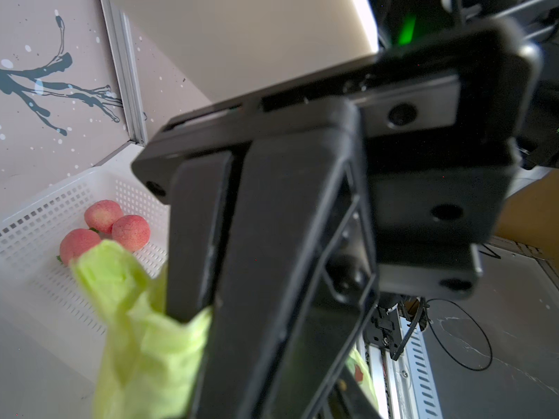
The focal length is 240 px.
**Question:** so is the peach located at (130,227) more than 220 mm from the fingertips in a straight line or what? Write 1 for yes and 0 for no.
**Answer:** 1

**Question:** Are the fingers to the left of the red fruit located at (81,239)? Write 1 for yes and 0 for no.
**Answer:** 0

